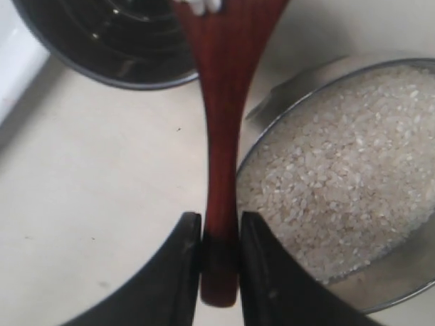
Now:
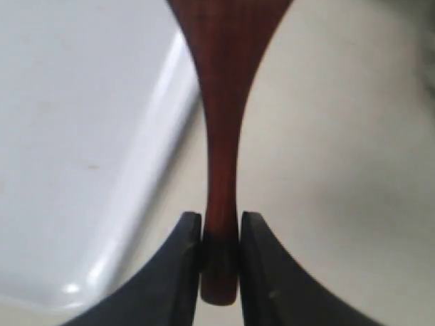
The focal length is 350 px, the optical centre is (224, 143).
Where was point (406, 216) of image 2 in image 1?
hidden
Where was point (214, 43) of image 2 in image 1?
moved
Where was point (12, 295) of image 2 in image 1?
out of view
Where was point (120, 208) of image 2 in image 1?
out of view
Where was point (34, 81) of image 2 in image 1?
out of view
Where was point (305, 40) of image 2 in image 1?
[116, 102]
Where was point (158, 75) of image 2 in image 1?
out of view
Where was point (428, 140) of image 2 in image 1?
hidden
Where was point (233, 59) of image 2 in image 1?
moved
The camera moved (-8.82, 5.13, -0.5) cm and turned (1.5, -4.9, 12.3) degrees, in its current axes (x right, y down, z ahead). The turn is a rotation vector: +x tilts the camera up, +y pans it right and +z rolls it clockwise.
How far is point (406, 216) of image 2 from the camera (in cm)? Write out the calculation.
In image 1: hidden, so can't triangulate
Estimated depth ≈ 25.4 cm
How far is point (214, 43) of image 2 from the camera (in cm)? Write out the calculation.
In image 1: it moved, so can't triangulate
Estimated depth ≈ 7.8 cm
